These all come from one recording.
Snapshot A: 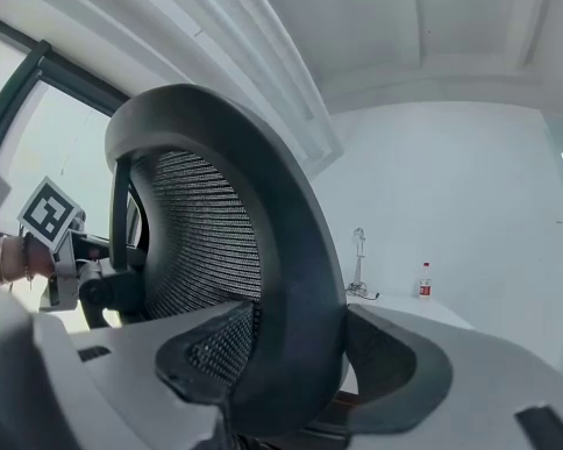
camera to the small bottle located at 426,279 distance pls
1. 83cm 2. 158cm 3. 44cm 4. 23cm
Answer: 1.
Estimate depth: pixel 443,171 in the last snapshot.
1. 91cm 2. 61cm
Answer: 1.
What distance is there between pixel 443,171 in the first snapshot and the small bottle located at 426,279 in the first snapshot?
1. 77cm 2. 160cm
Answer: 1.
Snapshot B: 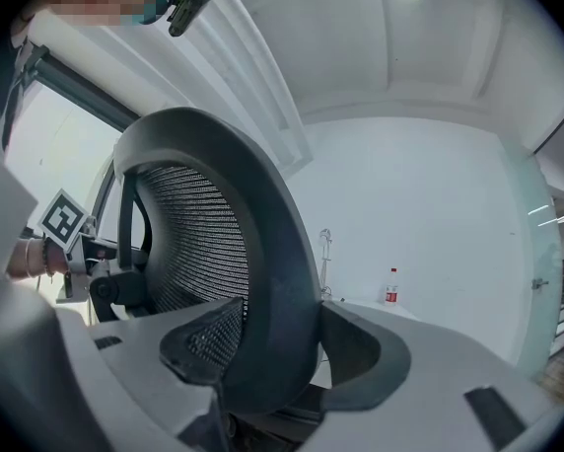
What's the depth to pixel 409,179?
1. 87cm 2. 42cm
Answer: 1.
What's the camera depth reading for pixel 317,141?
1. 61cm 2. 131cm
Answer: 2.
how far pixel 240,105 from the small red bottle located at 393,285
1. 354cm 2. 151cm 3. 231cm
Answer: 2.
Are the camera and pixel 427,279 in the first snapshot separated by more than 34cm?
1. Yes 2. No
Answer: 1.
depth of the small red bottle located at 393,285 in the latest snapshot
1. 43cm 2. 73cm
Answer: 2.
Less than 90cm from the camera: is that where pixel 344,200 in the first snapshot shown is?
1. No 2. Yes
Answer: 1.
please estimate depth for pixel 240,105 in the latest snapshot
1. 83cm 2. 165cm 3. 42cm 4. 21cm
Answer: 1.
